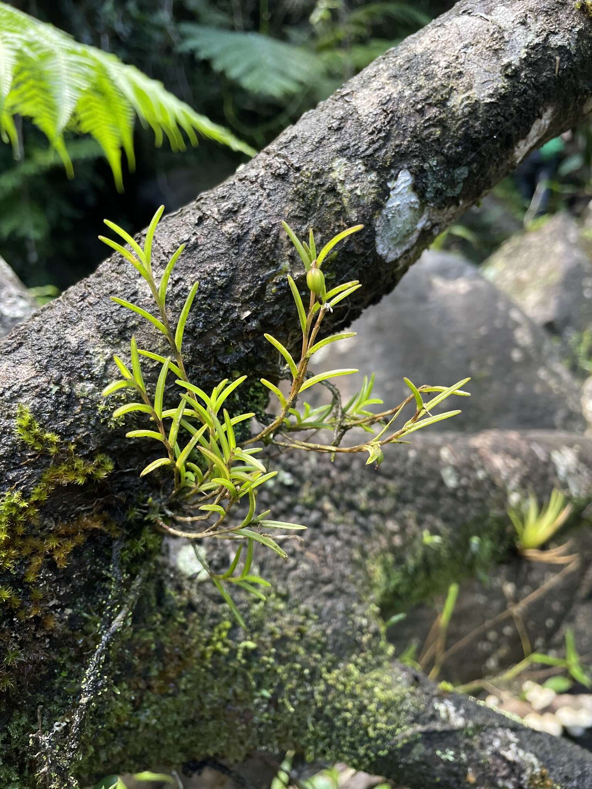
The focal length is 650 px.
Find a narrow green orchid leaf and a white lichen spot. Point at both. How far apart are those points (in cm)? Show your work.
Narrow green orchid leaf: pixel (185, 316), depth ≈ 19.8 cm
White lichen spot: pixel (400, 219), depth ≈ 24.0 cm
Difference in the image plane ≈ 8.3 cm
Depth difference = 24.0 − 19.8 = 4.2 cm
Straight-line distance = √(difference in the image plane² + depth difference²) = √(8.3² + 4.2²) = 9.3 cm
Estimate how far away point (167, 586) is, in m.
0.28
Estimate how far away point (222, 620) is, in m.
0.29
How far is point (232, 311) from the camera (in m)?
0.23
